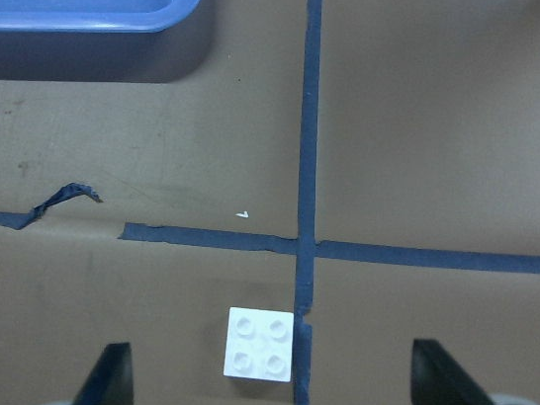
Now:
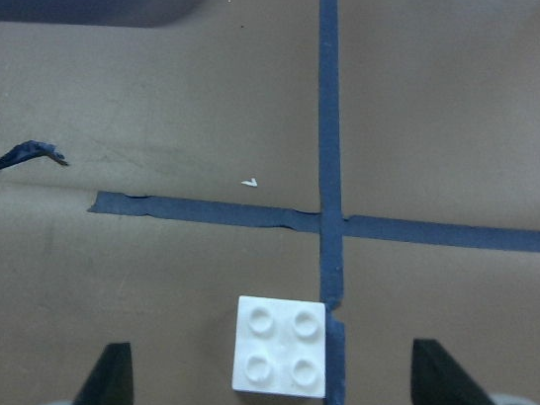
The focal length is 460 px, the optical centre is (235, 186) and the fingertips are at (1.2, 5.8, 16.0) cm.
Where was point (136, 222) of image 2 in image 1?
[155, 247]
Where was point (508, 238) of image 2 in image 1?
[448, 258]
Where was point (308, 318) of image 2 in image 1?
[280, 324]
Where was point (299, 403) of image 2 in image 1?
[273, 385]
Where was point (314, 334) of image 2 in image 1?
[283, 336]
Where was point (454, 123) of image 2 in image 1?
[412, 162]
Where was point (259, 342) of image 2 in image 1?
[243, 342]
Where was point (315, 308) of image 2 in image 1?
[286, 317]
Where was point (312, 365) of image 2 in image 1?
[281, 359]
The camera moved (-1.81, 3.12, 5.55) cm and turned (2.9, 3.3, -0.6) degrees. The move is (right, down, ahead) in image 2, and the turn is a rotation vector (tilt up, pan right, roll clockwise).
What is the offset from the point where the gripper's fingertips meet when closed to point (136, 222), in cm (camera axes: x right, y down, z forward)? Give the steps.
Same point in image 1: (155, 247)
Lens distortion: small
Without the rotation = (155, 247) rotated by (-2.9, -3.3, 0.6) degrees = (126, 271)
Parallax in y = 271 - 222 = 49 px
Pixels from centre = 271 - 186 = 85 px
Depth = (focal length * move down - pixels from centre * move ahead) / parallax = (460 * 3.12 - 85 * 5.55) / 49 = (1435.2 - 471.75) / 49 = 963.45 / 49 = 19.7 cm
Right of the camera = (x - centre x) * depth / focal length = (136 - 235) * 19.7 / 460 = -4.2 cm
Down from the camera = (y - centre y) * depth / focal length = (222 - 186) * 19.7 / 460 = 1.5 cm
From the fingertips = (right, down, depth) - fingertips = (-4.2, 1.5, 19.7) - (1.2, 5.8, 16.0) = (-5.4, -4.3, 3.7) cm
If I closed now, would that point be between the fingertips? no
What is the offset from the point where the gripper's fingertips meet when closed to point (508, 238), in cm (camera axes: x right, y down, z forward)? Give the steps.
Same point in image 1: (448, 258)
Lens distortion: small
Without the rotation = (448, 258) rotated by (-2.9, -3.3, 0.6) degrees = (418, 282)
Parallax in x = 418 - 508 = -90 px
Pixels from centre = 418 - 235 = 183 px
Depth = (focal length * move right - pixels from centre * move ahead) / parallax = (460 * (-1.81) - 183 * 5.55) / (-90) = (-832.6 - 1015.65) / (-90) = -1848.25 / (-90) = 20.5 cm
Right of the camera = (x - centre x) * depth / focal length = (508 - 235) * 20.5 / 460 = 12.2 cm
Down from the camera = (y - centre y) * depth / focal length = (238 - 186) * 20.5 / 460 = 2.3 cm
From the fingertips = (right, down, depth) - fingertips = (12.2, 2.3, 20.5) - (1.2, 5.8, 16.0) = (11.0, -3.5, 4.5) cm
If I closed now, would that point be between the fingertips? no
